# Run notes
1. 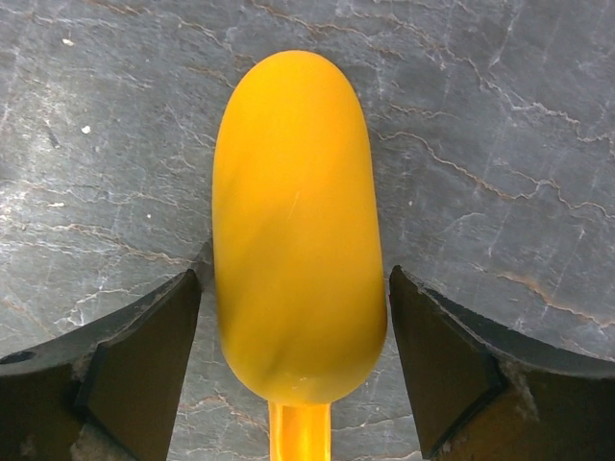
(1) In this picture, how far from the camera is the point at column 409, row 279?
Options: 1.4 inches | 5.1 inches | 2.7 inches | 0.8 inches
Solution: 5.1 inches
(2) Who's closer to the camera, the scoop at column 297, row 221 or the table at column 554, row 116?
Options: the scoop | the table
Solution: the scoop
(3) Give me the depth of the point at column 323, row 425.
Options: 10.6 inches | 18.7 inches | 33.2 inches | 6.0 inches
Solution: 6.0 inches
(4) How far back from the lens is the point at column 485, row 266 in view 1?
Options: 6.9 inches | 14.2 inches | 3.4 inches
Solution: 6.9 inches
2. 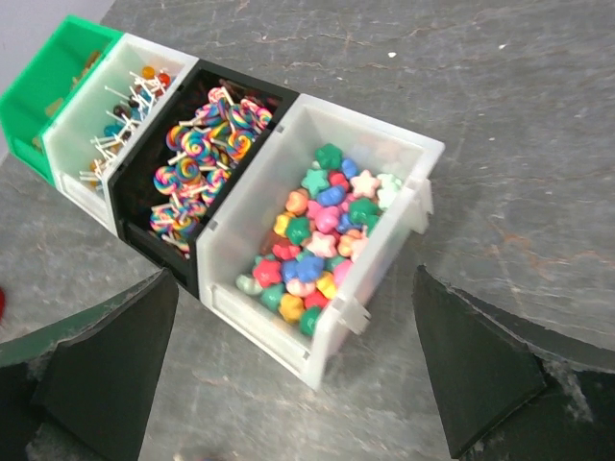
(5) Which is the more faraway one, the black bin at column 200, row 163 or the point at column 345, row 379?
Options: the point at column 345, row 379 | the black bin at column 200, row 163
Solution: the black bin at column 200, row 163
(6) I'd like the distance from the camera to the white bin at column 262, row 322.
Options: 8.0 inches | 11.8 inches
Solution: 11.8 inches
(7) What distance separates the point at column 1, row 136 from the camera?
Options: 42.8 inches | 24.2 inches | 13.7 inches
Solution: 24.2 inches
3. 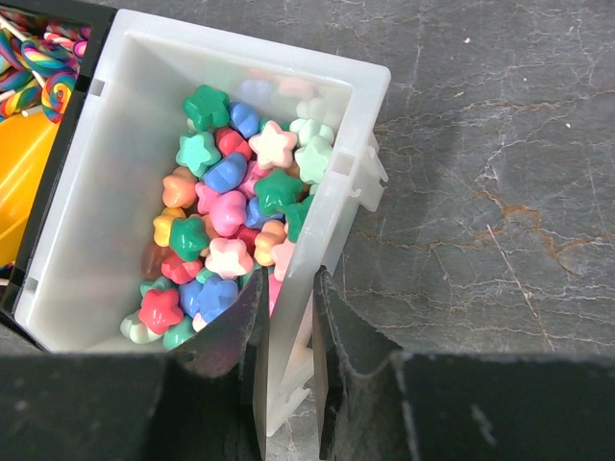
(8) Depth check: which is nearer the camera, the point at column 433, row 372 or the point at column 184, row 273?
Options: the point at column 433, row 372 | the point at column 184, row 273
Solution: the point at column 433, row 372
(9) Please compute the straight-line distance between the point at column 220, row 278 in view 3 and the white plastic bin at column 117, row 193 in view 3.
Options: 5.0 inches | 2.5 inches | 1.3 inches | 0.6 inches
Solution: 2.5 inches
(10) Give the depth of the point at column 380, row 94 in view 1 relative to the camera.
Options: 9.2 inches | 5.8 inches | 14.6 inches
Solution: 5.8 inches
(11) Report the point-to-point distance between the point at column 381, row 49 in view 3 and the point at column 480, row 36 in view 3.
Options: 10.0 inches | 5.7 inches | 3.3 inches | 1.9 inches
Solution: 1.9 inches
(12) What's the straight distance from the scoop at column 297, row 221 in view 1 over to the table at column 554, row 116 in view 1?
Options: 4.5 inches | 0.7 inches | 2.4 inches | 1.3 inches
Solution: 4.5 inches
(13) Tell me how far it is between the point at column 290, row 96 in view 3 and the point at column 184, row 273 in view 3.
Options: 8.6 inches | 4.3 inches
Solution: 4.3 inches
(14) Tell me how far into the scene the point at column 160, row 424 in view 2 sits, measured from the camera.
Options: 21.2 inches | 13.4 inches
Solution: 13.4 inches
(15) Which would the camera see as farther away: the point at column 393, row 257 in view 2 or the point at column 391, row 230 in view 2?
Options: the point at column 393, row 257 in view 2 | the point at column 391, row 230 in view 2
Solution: the point at column 393, row 257 in view 2
